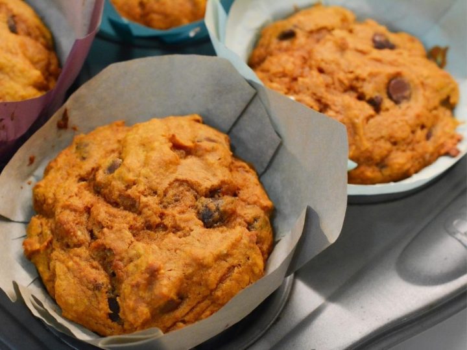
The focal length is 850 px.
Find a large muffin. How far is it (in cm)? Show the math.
Location: (148, 225)
Edges: (25, 253), (268, 200)
Span in the image = √((268 − 25)² + (253 − 200)²) = 249 px
True span ≈ 7.3 cm
Distance from the camera = focal length × true span / span in the image = 850 × 7.3 / 249 = 24.9 cm
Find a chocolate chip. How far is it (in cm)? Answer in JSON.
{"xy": [210, 212], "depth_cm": 25.1}
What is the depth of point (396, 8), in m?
0.317
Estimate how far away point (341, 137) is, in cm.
24.5
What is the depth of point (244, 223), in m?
0.253
